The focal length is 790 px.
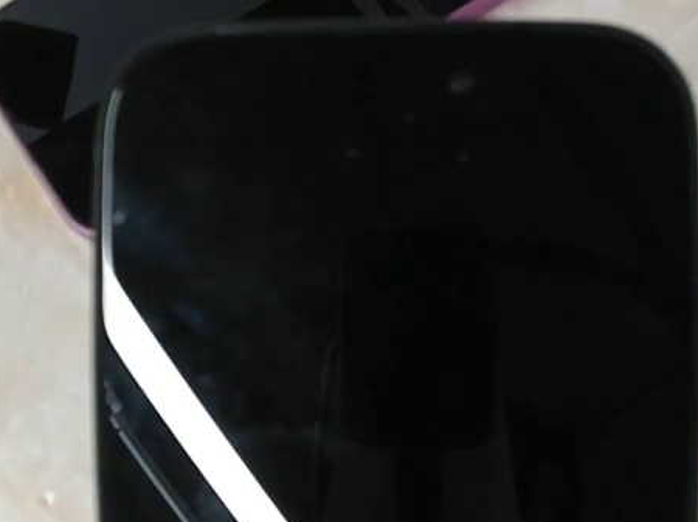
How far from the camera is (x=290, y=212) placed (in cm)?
8.9

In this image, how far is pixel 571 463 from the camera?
8.5 cm

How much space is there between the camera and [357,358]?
0.286ft

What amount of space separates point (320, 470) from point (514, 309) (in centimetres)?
2.8

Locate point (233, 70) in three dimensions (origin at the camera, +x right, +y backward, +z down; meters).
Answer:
(-0.014, -0.091, -0.022)

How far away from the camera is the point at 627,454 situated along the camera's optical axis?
8.4 cm

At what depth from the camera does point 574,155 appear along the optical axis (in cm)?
8.7

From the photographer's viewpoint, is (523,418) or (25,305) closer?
(523,418)

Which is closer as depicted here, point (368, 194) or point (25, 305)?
point (368, 194)

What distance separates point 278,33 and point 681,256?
5.3 centimetres

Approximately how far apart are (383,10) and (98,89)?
0.070 meters

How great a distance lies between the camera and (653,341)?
0.280ft

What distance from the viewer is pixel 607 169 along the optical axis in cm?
8.7

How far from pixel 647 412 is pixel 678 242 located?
0.020m

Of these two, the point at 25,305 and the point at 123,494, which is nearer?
the point at 123,494

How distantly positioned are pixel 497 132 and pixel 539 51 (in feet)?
0.036

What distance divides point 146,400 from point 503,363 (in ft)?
0.133

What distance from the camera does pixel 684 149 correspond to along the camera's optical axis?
8.7 centimetres

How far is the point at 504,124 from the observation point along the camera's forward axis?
8.8 centimetres

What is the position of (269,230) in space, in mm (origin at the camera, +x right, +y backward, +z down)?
(-9, -89, -4)

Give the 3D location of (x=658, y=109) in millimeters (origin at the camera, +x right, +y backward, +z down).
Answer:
(36, -87, -18)
